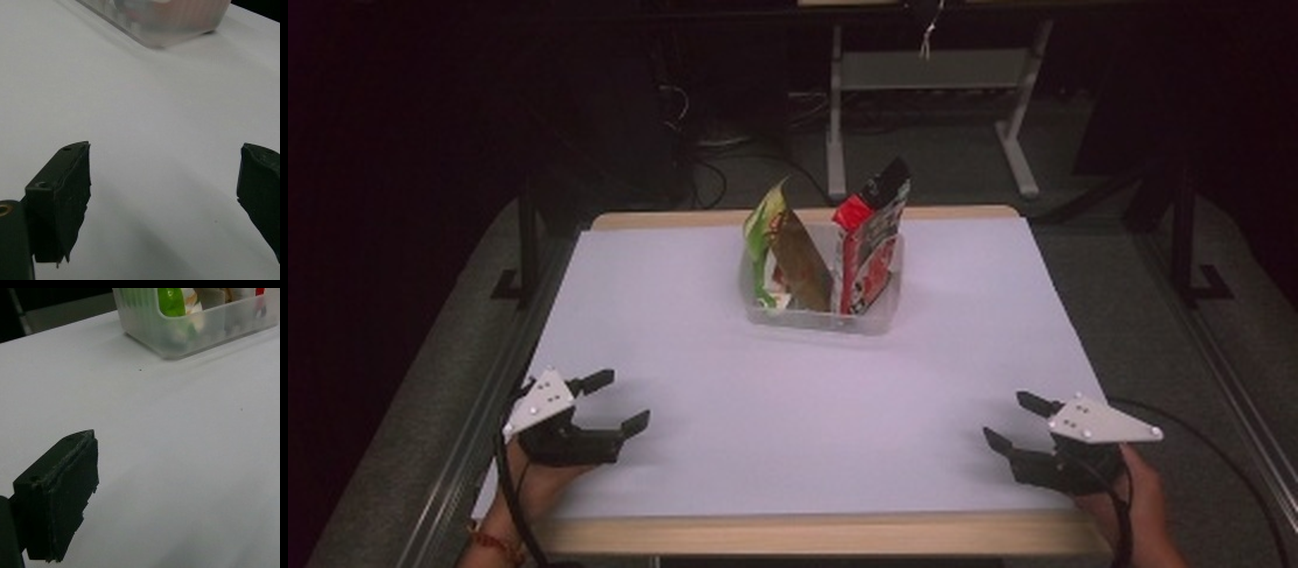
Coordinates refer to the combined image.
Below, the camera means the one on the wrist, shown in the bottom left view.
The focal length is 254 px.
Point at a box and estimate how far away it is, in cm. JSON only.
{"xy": [217, 319], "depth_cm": 29.5}
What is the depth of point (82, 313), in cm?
167.2
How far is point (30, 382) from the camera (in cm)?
27.8
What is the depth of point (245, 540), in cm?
14.3
